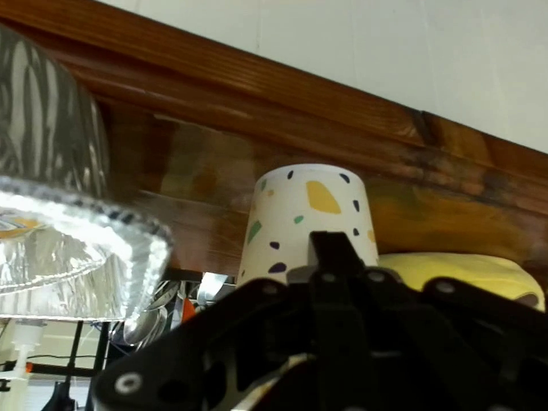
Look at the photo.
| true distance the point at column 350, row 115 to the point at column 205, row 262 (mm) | 224 |
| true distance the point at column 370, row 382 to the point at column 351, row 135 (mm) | 141 |
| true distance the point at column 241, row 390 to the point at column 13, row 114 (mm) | 91 |
